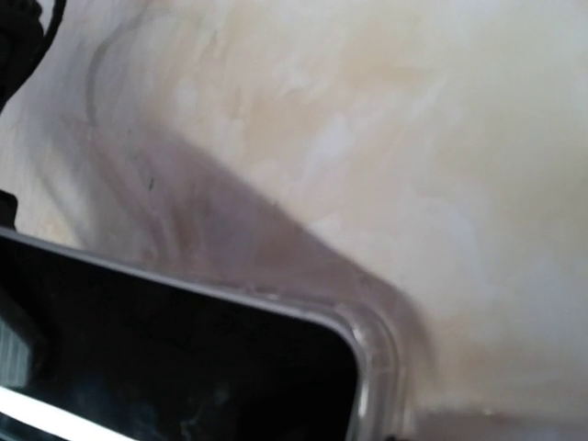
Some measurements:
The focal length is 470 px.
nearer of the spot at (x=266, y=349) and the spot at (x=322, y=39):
The spot at (x=266, y=349).
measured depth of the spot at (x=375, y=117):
108 mm.
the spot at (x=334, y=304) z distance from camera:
111 mm.
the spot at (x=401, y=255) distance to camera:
100 mm.
